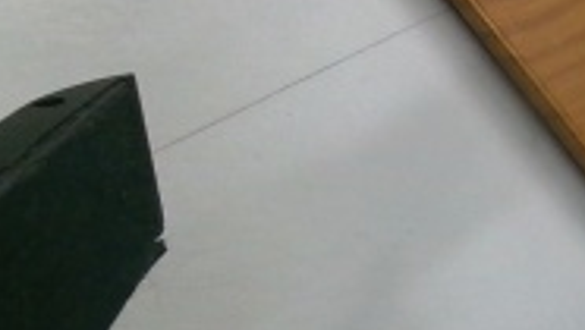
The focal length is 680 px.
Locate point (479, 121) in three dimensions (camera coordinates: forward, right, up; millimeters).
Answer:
(193, 55, 13)

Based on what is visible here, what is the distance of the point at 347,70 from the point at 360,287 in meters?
0.063

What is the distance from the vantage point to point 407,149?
18.7 cm

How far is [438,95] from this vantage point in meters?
0.195

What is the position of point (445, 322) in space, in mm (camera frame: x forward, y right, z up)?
(169, 39, -40)

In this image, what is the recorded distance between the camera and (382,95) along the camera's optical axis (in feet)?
0.634

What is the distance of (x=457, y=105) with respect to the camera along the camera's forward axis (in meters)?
0.194

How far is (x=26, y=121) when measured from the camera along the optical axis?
82 millimetres

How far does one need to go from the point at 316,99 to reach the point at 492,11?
6.2cm

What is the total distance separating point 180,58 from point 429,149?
71mm

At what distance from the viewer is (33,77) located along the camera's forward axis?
7.38 inches

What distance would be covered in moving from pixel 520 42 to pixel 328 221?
0.081 metres

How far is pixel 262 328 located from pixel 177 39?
0.082 metres

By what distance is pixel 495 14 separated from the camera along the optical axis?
0.660ft

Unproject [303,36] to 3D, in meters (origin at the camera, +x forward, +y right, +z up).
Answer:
(0.199, 0.004, 0.037)

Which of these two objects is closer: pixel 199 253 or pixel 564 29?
pixel 199 253

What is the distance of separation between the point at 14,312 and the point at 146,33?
0.134 meters

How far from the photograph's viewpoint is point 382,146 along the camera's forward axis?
0.613 feet

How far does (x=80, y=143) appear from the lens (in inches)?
3.16
